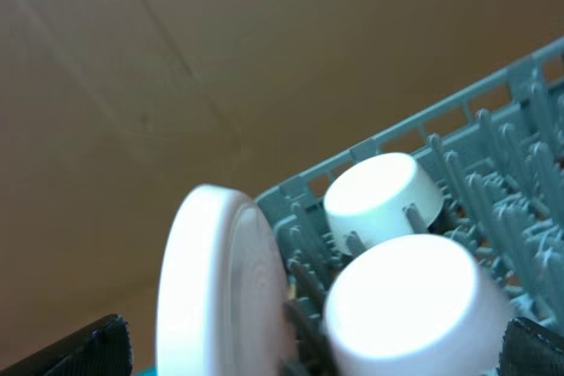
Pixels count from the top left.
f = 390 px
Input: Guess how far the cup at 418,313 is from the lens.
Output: 8.2in
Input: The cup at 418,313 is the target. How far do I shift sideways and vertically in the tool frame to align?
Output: 2.2in to the right; 2.9in down
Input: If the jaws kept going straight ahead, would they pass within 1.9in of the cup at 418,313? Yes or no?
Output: no
